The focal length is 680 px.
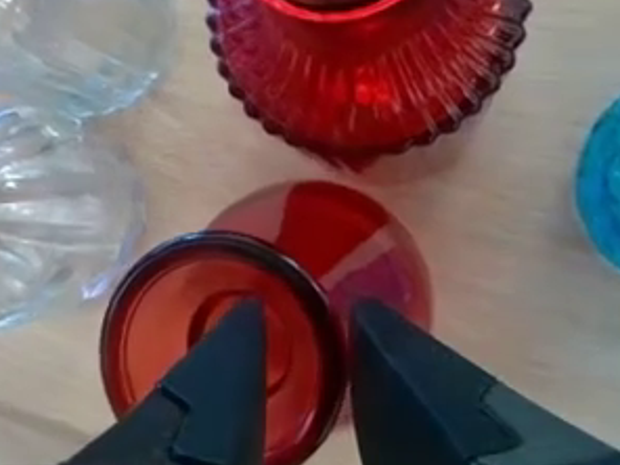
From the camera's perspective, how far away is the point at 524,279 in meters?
0.205

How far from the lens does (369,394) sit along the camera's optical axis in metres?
0.090

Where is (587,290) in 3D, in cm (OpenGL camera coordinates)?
(7.8, -1.6, -20.2)

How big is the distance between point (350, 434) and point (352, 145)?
0.118m

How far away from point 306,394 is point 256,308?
16 mm

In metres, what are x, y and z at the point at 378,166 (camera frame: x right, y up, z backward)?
(0.020, 0.020, -0.209)

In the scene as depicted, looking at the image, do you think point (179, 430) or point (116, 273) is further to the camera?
point (116, 273)

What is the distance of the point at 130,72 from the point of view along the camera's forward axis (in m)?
0.200

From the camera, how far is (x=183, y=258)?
106 millimetres

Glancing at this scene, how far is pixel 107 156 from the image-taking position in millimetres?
210

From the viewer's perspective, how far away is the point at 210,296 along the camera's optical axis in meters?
0.108

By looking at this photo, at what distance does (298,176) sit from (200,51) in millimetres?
52

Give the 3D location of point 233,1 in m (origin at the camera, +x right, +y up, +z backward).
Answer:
(-0.014, 0.043, -0.124)

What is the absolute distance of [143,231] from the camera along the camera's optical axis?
22.3cm

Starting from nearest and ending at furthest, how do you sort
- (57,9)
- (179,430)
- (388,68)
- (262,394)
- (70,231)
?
(179,430) → (262,394) → (388,68) → (57,9) → (70,231)

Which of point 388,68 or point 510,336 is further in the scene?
point 510,336

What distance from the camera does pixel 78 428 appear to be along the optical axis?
0.227 m

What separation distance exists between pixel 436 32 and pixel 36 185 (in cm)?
11.9

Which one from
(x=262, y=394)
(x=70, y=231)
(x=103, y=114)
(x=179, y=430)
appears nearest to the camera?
(x=179, y=430)

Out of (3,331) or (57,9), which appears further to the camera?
(3,331)

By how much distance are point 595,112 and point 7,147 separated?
16.5cm

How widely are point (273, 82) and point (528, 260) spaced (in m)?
0.113

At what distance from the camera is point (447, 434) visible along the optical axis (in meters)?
0.067
